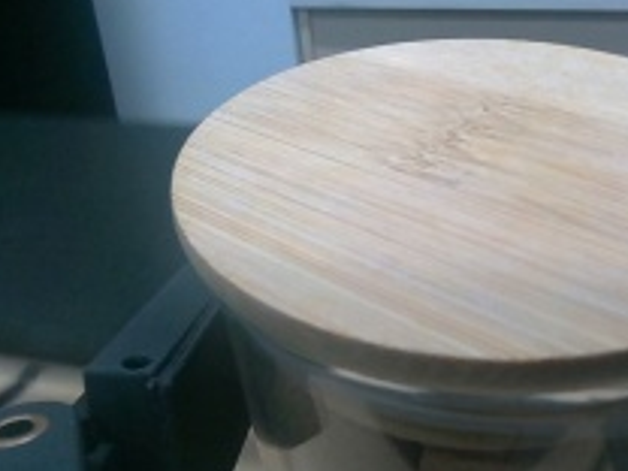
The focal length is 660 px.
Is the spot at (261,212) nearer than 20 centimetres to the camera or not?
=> yes
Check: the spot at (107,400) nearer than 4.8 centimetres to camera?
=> no
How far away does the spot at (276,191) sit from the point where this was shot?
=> ~7.6 centimetres
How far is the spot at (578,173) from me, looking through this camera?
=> ~7.3 centimetres
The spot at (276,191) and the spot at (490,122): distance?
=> ~3.0 centimetres
